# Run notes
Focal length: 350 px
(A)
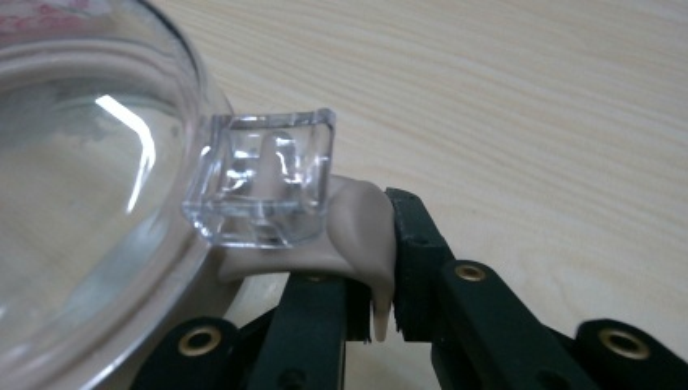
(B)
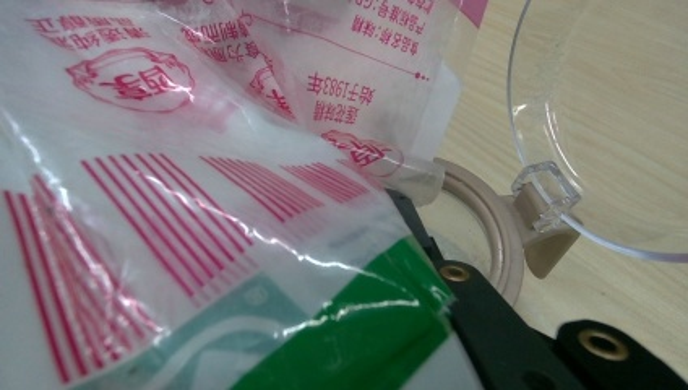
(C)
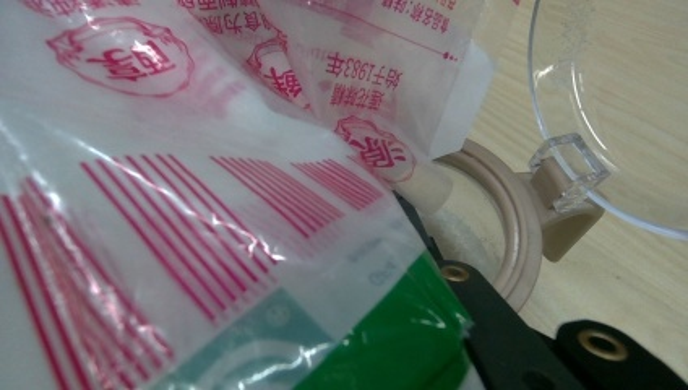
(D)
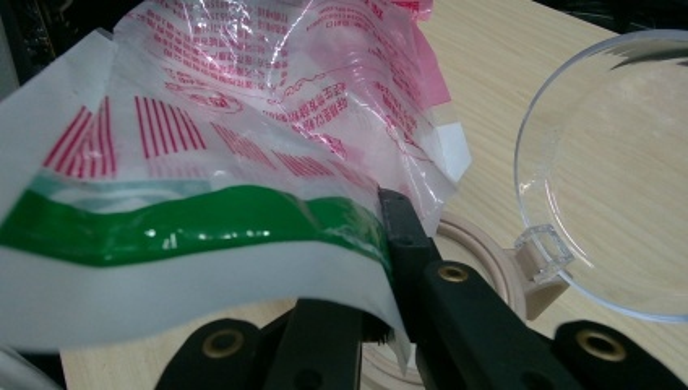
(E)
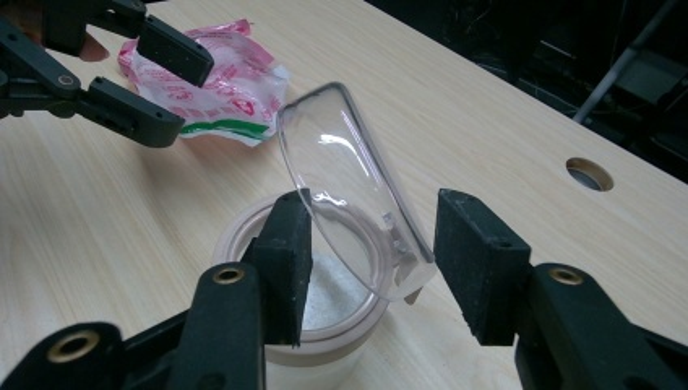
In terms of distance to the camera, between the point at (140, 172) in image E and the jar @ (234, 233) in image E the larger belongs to the point at (140, 172) in image E.
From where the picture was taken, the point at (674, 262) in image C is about 180 mm away.
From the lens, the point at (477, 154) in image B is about 251 mm away.
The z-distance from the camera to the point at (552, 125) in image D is 129 mm.
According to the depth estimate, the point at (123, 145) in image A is 180 mm from the camera.
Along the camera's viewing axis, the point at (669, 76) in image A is 207 mm out.
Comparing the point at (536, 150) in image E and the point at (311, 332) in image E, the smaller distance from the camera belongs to the point at (311, 332) in image E.
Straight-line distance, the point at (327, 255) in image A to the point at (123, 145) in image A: 157 mm.
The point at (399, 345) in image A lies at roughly 130 mm from the camera.
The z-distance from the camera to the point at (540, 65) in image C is 101 mm.
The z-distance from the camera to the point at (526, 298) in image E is 71 mm.
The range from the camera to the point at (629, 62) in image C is 248 mm.
